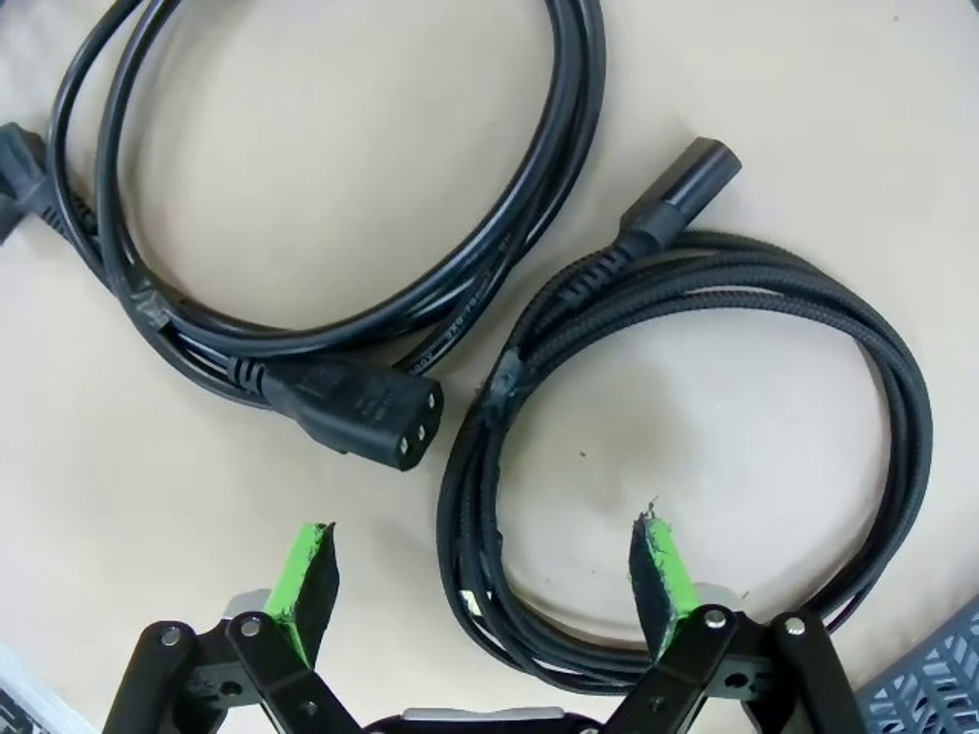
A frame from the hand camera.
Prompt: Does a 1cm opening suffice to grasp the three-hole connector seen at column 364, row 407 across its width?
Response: No.

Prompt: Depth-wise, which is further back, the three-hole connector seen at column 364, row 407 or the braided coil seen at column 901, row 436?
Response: braided coil

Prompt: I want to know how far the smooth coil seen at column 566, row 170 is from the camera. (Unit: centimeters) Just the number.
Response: 13.0

